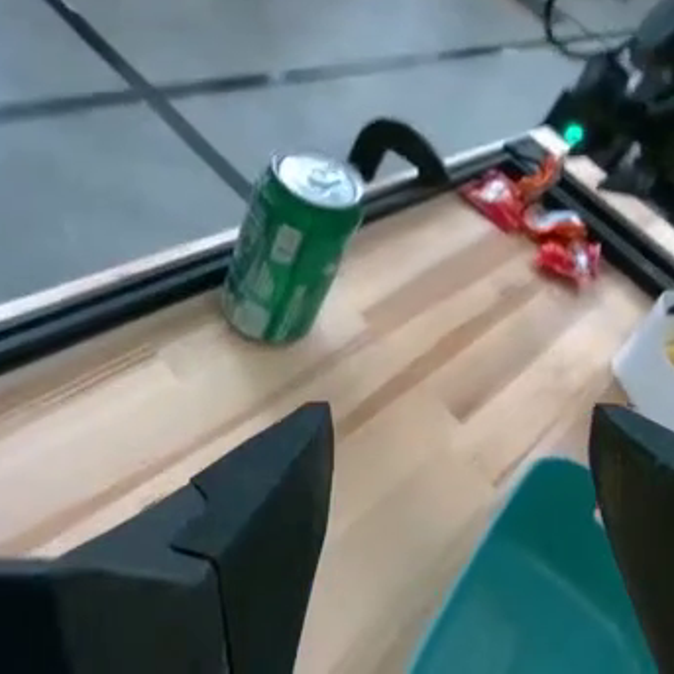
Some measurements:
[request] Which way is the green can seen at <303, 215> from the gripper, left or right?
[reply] left
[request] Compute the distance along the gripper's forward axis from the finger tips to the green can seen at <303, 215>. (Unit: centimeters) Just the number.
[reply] 25.4
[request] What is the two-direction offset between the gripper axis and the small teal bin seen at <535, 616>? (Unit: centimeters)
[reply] right: 6.2, then down: 23.1
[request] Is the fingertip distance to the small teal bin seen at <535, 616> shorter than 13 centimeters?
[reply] no
